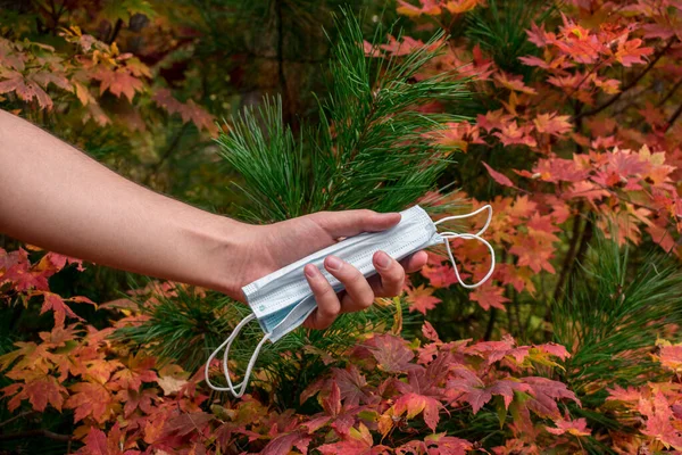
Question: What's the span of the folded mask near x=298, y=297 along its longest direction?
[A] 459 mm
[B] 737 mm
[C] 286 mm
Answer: [C]

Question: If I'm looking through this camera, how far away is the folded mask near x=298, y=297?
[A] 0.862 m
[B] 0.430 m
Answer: [A]

